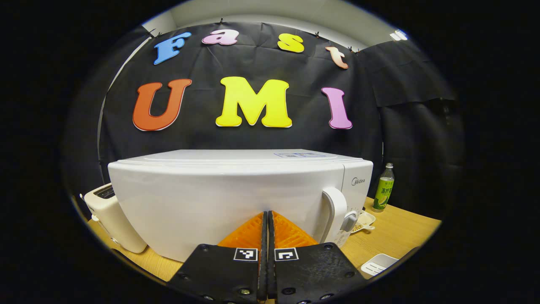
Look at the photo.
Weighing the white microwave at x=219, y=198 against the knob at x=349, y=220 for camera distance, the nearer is the white microwave.
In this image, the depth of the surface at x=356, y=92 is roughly 67.7 cm.
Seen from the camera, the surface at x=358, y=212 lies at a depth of 17.5 cm.
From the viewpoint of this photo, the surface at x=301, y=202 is 14.2 cm away.
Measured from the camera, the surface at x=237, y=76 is 52.7 cm away.
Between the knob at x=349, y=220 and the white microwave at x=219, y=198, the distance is 19.5 cm.
